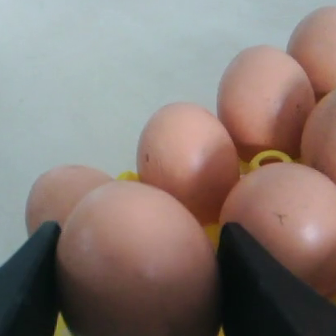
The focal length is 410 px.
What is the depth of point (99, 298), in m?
0.089
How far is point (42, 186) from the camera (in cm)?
15.5
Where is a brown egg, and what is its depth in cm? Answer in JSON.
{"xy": [137, 272], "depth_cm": 8.9}
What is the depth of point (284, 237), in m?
0.115
